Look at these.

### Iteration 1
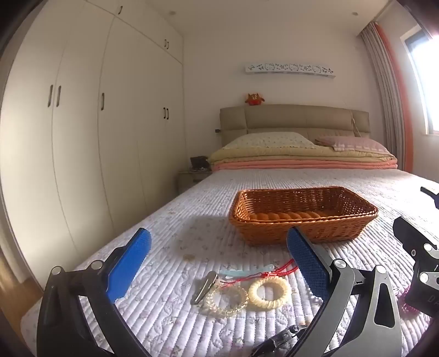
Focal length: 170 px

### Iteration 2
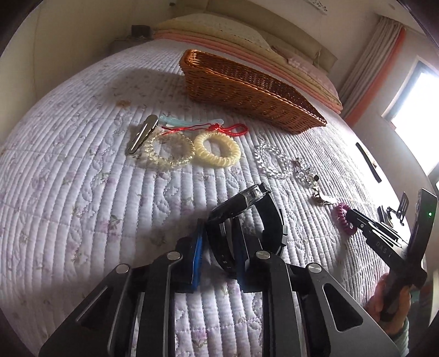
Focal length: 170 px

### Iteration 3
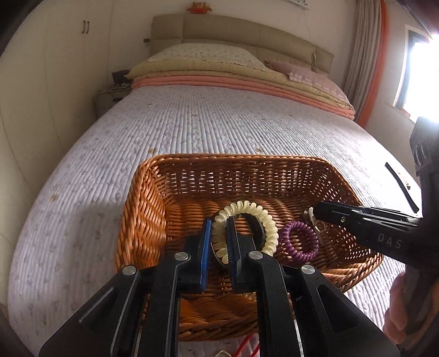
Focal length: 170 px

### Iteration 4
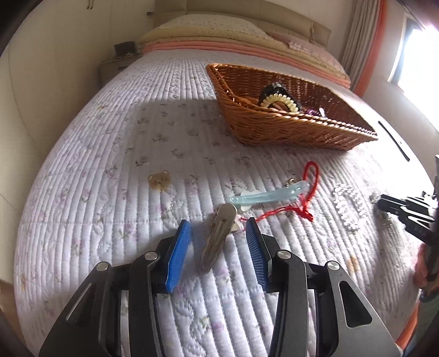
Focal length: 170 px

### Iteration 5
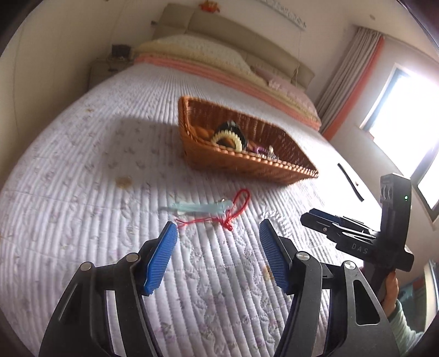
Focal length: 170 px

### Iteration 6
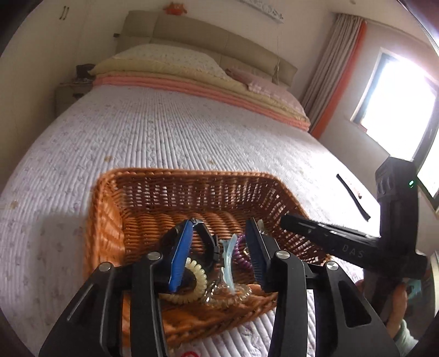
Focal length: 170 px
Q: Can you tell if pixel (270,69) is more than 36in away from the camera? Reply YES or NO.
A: YES
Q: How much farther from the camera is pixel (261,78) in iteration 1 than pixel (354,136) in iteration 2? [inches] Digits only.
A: 34.5
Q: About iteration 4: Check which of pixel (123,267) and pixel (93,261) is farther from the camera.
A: pixel (93,261)
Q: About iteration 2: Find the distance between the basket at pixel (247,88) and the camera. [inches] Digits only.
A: 8.0
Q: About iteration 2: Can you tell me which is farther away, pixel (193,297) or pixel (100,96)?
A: pixel (100,96)
